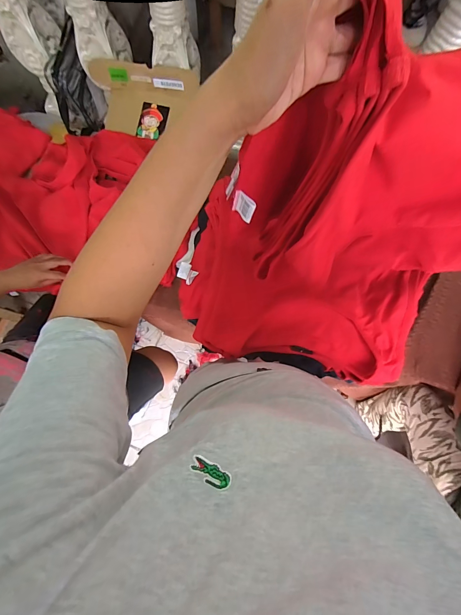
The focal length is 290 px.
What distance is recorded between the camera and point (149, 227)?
23.6 cm

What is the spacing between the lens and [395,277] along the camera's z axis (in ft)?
1.882

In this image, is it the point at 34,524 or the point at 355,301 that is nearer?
the point at 34,524

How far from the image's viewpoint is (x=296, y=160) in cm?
40.1

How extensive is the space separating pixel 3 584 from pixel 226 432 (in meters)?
0.149

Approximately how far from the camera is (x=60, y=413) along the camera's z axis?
0.196 meters

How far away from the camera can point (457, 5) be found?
0.550 m

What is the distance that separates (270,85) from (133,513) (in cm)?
27.0

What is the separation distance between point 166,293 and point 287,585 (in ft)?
2.391

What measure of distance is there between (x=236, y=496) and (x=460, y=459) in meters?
0.949

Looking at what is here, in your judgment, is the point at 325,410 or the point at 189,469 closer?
the point at 189,469

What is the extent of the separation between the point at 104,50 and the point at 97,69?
0.198 ft

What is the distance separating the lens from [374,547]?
0.673ft

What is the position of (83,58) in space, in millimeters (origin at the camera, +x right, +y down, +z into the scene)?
(-393, -667, 788)

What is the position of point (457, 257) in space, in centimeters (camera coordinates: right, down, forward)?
(31.5, -7.0, 40.7)

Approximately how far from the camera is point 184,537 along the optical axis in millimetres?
181

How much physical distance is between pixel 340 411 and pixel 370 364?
195mm

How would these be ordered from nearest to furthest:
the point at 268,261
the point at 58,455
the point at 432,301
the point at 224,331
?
the point at 58,455 → the point at 268,261 → the point at 224,331 → the point at 432,301

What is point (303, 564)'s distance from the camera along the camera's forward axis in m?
0.183

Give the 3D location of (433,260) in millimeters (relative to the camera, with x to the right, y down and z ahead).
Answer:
(293, -67, 424)

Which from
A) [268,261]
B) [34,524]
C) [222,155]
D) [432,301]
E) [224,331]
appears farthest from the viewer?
[432,301]

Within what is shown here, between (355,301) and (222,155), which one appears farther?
(355,301)

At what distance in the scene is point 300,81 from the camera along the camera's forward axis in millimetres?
219
